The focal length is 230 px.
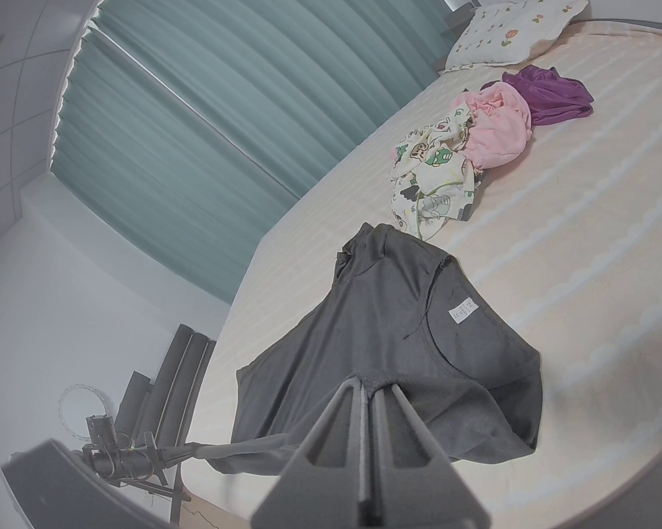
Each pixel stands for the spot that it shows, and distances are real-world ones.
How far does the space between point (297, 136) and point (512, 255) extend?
159.2 centimetres

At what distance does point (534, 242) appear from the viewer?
0.671ft

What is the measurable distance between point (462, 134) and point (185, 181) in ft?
6.689

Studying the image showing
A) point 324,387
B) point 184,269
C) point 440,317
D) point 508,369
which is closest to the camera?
point 508,369

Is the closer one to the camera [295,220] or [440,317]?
[440,317]

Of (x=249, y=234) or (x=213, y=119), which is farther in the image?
(x=249, y=234)

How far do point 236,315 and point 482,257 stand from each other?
98.9 cm

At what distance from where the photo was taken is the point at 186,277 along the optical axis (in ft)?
7.776

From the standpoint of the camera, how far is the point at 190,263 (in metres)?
2.259

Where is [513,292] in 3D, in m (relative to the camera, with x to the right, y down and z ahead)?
(0.197, 0.031, 0.200)

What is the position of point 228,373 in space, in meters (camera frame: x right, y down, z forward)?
(-0.341, 0.354, 0.684)

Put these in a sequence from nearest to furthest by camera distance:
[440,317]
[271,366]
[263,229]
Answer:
[440,317] → [271,366] → [263,229]

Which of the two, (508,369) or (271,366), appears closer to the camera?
(508,369)

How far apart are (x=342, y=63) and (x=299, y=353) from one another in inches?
63.15

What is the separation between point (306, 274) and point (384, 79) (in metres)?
1.402

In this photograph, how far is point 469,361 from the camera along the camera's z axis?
0.196 metres

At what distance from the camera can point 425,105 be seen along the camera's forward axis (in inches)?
30.17

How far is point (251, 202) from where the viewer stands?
6.005ft

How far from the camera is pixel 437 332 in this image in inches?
9.77

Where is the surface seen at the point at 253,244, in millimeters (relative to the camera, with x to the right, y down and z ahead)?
(-732, -187, 2134)

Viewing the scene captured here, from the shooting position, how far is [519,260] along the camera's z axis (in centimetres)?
21.1

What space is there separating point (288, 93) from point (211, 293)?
88.63 inches

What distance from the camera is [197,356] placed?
206.2cm
